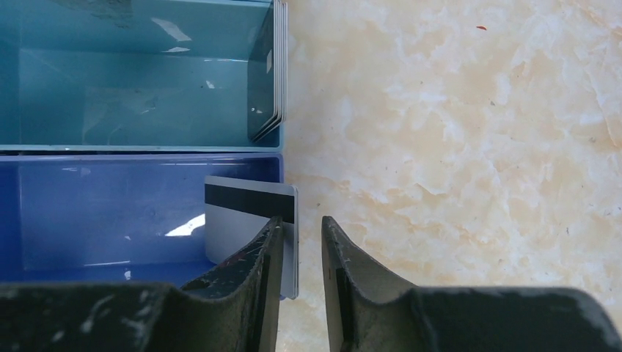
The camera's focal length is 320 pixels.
closer one? the point at (x=385, y=260) / the point at (x=272, y=87)
Answer: point at (x=272, y=87)
closer one? the point at (x=33, y=269) / the point at (x=551, y=218)
Answer: point at (x=33, y=269)
distance the point at (x=520, y=50) and the point at (x=551, y=218)
Report lengths in meters.
Answer: 0.143
What depth would a depth sensor at the camera report for the point at (x=499, y=64) in meters?
Answer: 0.256
Find the depth of the point at (x=520, y=50). Report lengths in meters.
Answer: 0.260
Using depth, how far is the point at (x=385, y=80) from the point at (x=272, y=87) in meters?
Answer: 0.128
Quick one: depth of the point at (x=385, y=80) in meters?
Answer: 0.241
